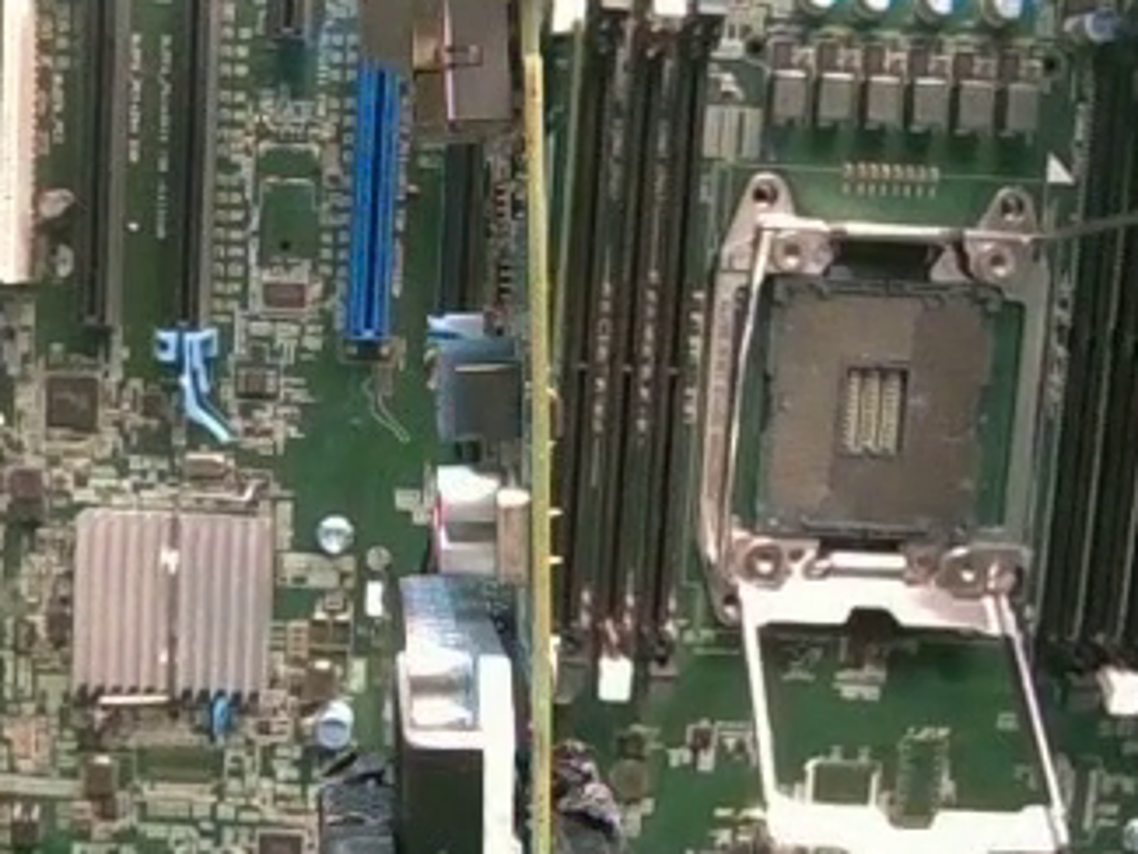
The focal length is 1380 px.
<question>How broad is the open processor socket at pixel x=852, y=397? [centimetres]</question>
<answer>The true width of the open processor socket at pixel x=852, y=397 is 7.7 centimetres.</answer>
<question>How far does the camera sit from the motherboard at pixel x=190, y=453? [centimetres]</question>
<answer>In camera coordinates, the motherboard at pixel x=190, y=453 has a depth of 31.6 centimetres.</answer>
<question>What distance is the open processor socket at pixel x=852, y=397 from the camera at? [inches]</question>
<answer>From the viewpoint of this photo, the open processor socket at pixel x=852, y=397 is 12.3 inches away.</answer>
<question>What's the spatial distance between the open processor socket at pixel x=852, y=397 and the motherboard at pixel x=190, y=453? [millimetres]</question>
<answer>The open processor socket at pixel x=852, y=397 and the motherboard at pixel x=190, y=453 sit about 151 millimetres from each other.</answer>
